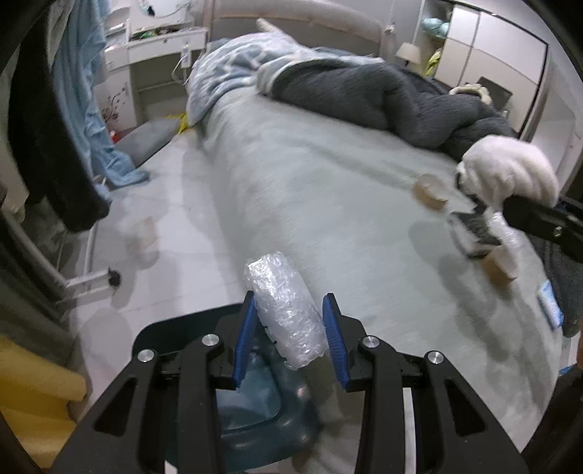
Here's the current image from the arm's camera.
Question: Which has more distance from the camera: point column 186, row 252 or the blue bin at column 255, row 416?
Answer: point column 186, row 252

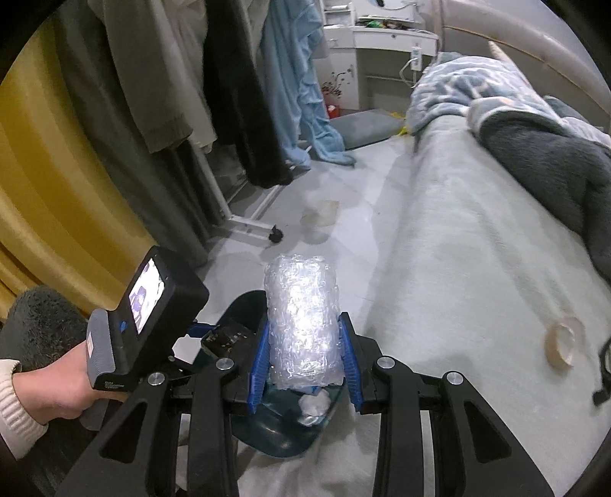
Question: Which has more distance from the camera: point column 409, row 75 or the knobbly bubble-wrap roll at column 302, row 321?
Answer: point column 409, row 75

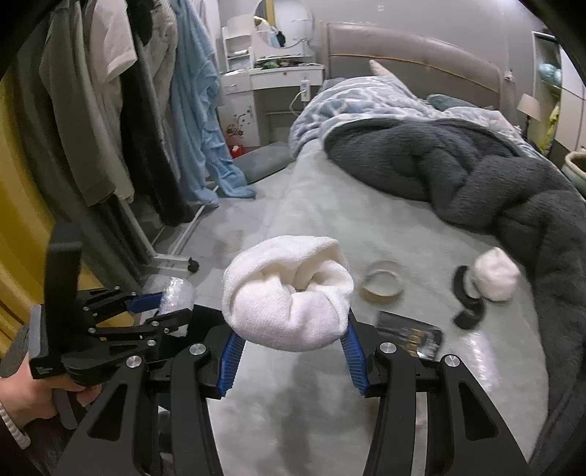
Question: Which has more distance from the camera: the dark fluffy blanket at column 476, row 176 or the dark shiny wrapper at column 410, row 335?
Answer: dark fluffy blanket

